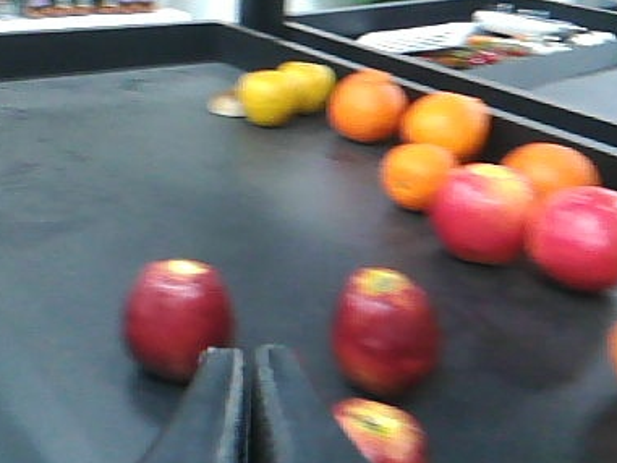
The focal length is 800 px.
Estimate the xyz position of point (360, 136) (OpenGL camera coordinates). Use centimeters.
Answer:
(6.8, 12.6, -106.9)

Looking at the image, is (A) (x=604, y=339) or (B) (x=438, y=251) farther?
(B) (x=438, y=251)

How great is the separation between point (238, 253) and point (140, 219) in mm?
120

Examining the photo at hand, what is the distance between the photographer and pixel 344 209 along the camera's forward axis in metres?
0.872

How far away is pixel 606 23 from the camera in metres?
1.716

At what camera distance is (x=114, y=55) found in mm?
1311

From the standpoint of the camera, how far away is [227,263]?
733 mm

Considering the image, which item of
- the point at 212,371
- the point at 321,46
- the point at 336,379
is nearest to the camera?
the point at 212,371

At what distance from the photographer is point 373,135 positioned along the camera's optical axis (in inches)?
41.95

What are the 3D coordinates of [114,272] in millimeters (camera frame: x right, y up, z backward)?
(-171, -36, -693)

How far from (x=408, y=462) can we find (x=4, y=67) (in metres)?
1.014

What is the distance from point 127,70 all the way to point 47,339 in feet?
2.684

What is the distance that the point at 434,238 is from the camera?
82.4cm

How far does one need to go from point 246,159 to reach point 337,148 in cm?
13.8

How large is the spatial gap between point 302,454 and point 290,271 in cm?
64.2

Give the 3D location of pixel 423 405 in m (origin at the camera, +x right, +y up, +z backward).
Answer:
(0.078, -0.120, -0.568)

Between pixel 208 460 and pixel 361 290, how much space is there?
468mm

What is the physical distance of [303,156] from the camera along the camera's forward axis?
1015mm

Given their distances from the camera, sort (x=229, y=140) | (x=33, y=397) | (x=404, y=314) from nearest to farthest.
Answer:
(x=33, y=397)
(x=404, y=314)
(x=229, y=140)

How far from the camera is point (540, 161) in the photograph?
831 mm

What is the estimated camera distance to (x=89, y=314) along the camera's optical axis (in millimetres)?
628

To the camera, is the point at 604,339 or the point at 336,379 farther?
the point at 604,339

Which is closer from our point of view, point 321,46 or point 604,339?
point 604,339
